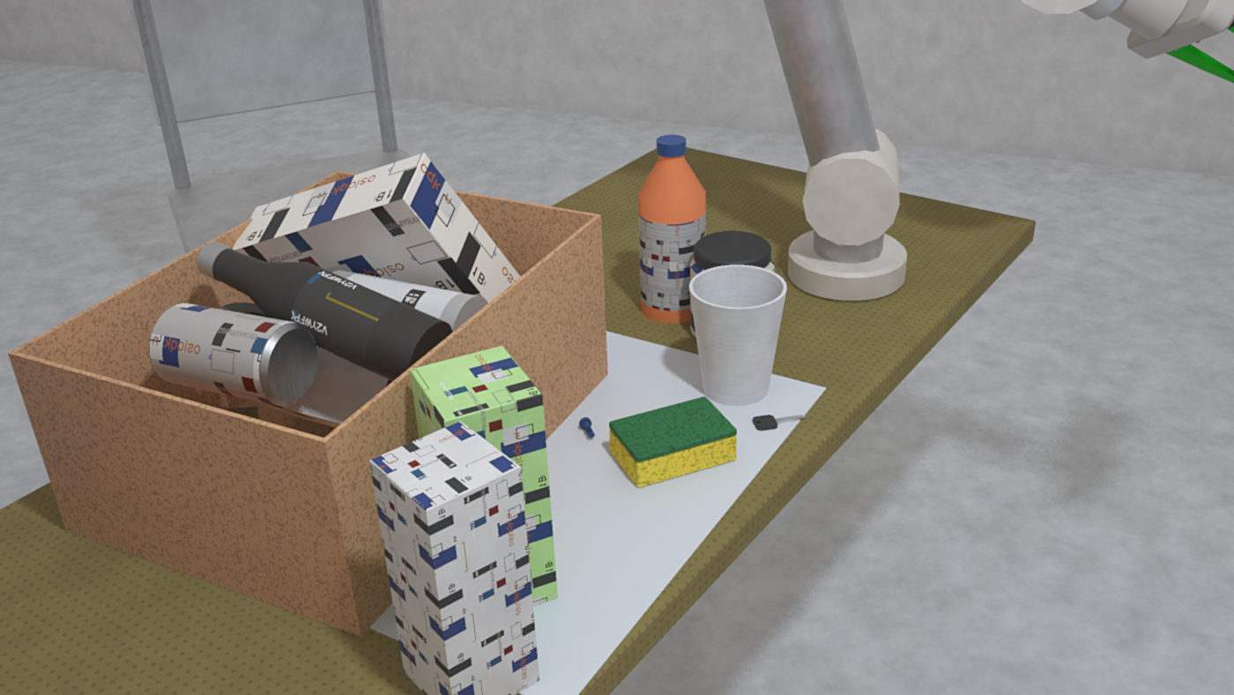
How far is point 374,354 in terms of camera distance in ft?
3.046

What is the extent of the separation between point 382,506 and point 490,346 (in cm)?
23.0

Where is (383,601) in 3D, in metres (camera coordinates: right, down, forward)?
(-0.173, 0.189, 0.888)

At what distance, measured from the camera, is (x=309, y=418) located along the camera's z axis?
3.549 feet

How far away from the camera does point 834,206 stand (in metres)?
1.251

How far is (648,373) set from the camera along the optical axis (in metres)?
1.177

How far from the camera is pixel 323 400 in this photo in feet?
3.374

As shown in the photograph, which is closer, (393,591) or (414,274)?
(393,591)

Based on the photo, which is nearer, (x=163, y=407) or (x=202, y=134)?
(x=163, y=407)

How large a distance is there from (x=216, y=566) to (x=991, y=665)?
1.179 meters

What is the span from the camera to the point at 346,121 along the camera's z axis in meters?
3.844

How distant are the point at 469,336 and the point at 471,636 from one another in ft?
0.825

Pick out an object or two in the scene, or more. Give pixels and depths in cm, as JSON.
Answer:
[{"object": "cup", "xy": [737, 332], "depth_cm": 107.0}, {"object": "bottle", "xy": [330, 310], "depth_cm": 94.2}]

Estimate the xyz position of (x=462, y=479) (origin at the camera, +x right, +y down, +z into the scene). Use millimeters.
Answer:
(-94, 80, 726)

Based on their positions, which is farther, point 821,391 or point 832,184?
point 832,184

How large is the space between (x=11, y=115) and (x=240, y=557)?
12.137 ft

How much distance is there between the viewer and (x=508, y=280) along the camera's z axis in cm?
110.3

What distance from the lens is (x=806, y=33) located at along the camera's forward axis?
118.4cm
